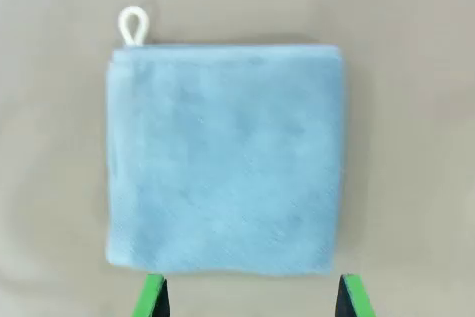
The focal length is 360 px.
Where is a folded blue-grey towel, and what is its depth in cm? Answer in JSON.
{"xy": [222, 158], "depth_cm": 26.4}
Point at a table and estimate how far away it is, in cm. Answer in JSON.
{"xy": [462, 144], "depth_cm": 24.9}
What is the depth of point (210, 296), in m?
0.310
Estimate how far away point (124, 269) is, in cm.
31.6
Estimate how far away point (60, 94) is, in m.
0.281
